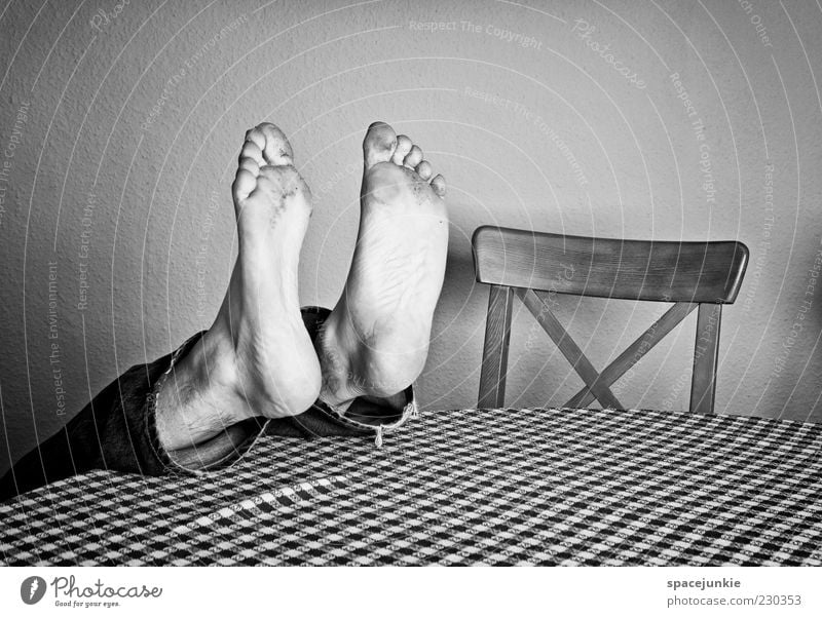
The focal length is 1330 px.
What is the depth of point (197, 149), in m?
2.376
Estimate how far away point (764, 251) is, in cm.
231.9
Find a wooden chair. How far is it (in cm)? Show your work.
Position in the image: (603, 279)
Edges: (488, 298), (733, 300)
Span in the image = √((733 - 488)² + (300 - 298)²) = 245 px
True span ≈ 38.0 cm
Depth = focal length · true span / span in the image = 1330 · 38.0 / 245 = 206.3 cm
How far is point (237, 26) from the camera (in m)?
2.310
